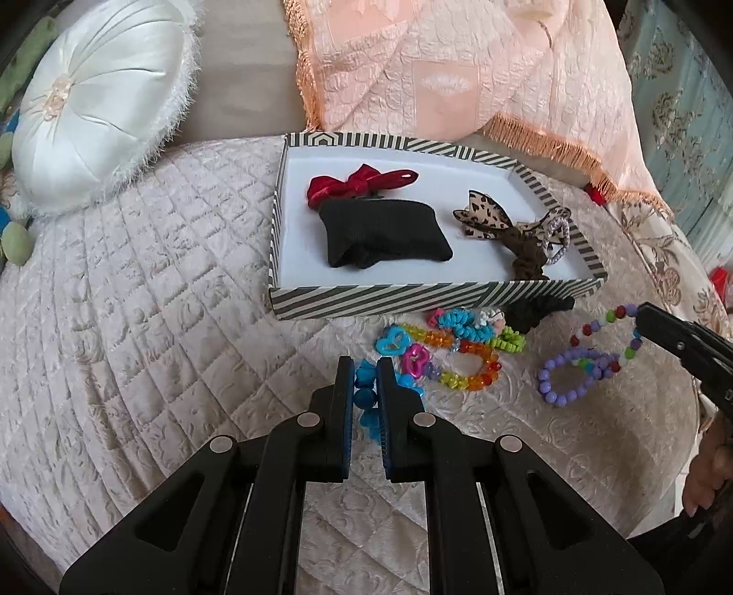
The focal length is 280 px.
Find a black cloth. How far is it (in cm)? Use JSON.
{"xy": [367, 232], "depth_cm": 19.3}
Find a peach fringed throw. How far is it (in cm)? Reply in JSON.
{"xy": [535, 87], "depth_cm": 29.8}
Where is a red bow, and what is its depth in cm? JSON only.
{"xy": [365, 180], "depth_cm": 25.2}
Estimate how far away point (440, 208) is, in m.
0.283
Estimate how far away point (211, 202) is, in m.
0.257
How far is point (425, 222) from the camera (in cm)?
22.5
